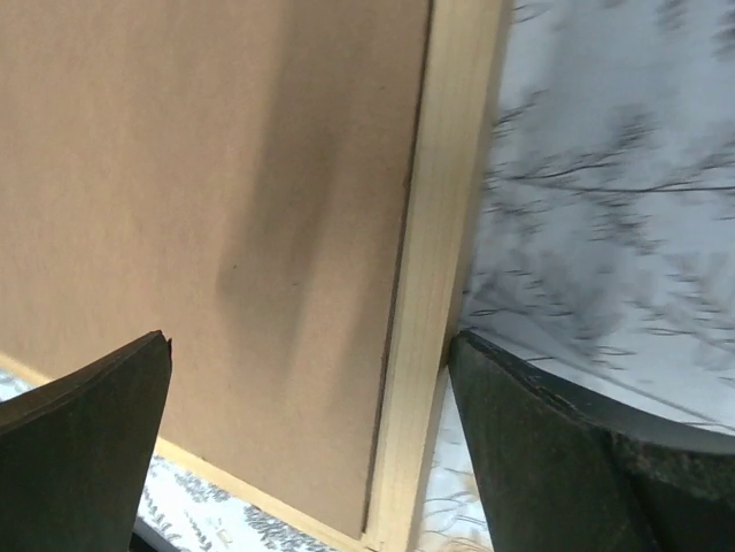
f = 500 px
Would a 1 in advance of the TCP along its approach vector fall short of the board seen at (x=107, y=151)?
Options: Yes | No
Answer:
Yes
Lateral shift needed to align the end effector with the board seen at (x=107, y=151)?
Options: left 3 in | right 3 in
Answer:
left 3 in
